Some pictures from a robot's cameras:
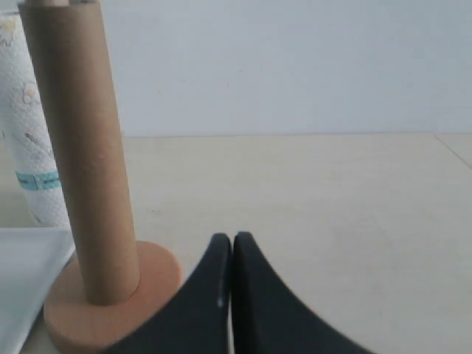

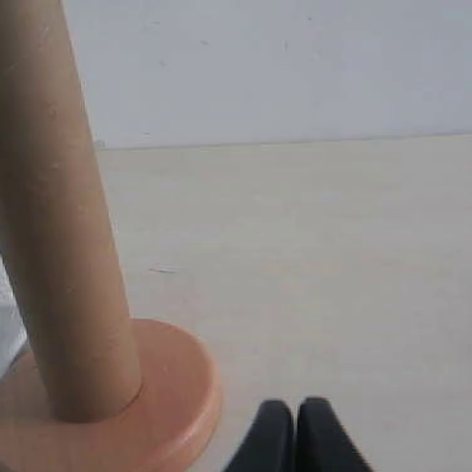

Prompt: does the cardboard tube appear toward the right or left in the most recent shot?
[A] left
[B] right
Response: [A]

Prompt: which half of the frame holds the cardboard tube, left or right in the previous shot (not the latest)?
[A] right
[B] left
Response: [B]

